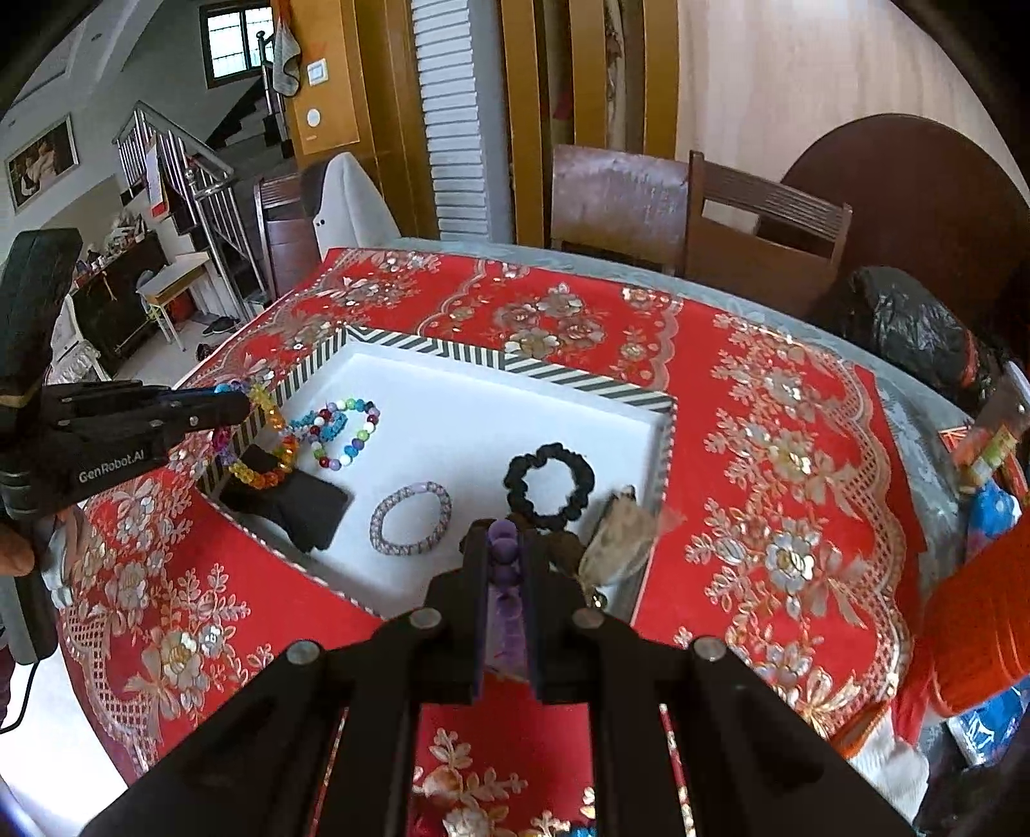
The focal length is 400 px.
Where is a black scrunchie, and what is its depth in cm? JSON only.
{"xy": [520, 466], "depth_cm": 28.0}
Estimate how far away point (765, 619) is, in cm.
20.0
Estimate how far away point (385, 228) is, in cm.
93.3
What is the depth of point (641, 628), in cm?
21.2
